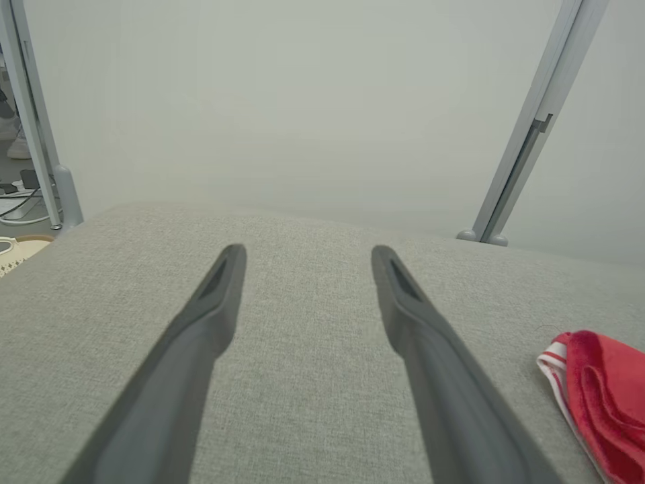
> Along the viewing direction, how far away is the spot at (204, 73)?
636mm
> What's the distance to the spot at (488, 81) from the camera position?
585mm
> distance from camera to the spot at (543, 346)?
276mm
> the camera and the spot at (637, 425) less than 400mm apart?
yep
